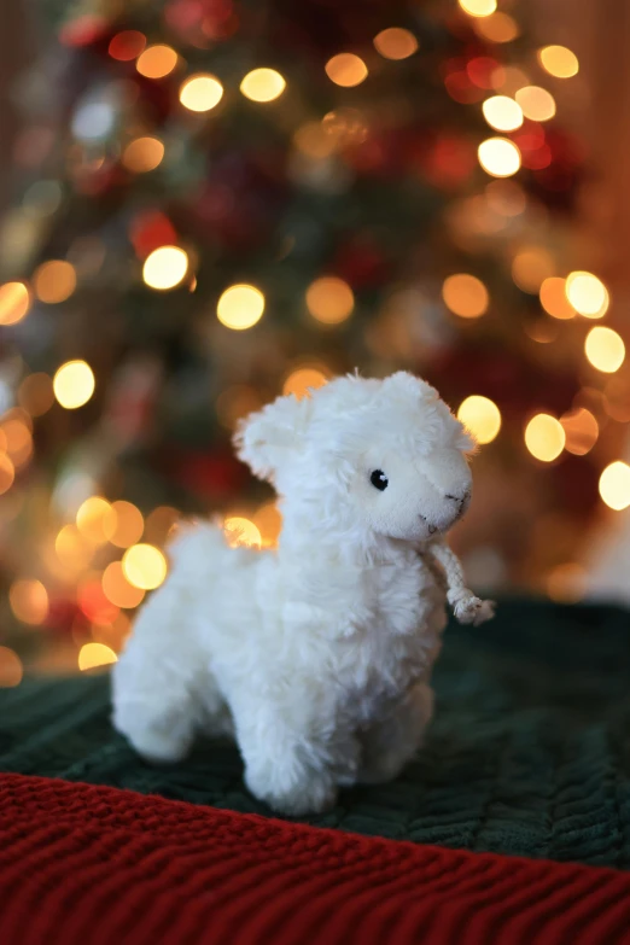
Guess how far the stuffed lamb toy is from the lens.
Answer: 50.5 cm
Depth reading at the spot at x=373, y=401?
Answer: 49.6 cm
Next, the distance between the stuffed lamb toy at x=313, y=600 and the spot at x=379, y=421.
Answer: 6.8 cm
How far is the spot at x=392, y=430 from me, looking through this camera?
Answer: 48.8 cm
